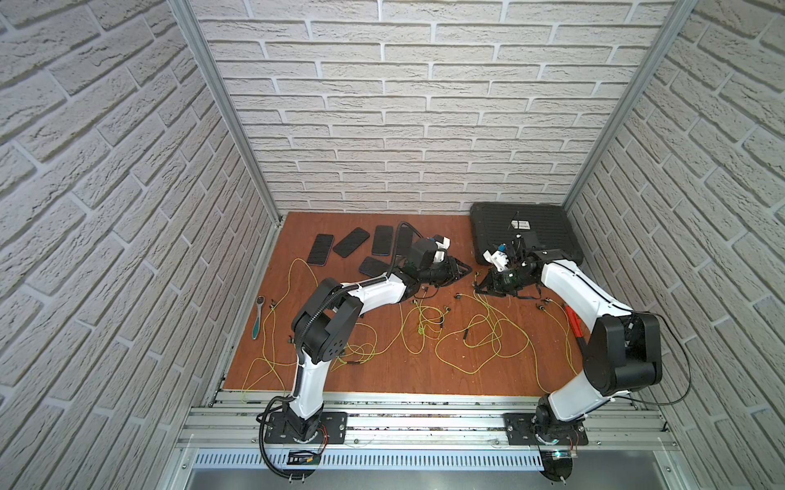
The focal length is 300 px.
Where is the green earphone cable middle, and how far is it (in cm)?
(422, 321), 93.0 cm
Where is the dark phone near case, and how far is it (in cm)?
(404, 235), 118.6 cm
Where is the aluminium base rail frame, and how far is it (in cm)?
(395, 439), 74.8 cm
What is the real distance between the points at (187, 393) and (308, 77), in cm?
91.5
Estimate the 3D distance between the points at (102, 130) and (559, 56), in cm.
104.7
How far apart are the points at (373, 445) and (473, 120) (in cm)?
97.6
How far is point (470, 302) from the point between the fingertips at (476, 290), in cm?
12.6
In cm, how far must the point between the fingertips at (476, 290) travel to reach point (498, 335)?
16.9
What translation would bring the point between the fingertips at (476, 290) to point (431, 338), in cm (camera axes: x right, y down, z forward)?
-13.0, 15.1, 2.7
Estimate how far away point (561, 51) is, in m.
0.796
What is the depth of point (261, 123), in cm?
95.4
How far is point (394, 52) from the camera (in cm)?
79.3
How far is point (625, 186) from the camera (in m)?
0.899
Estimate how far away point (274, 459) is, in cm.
71.7
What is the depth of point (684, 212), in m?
0.707
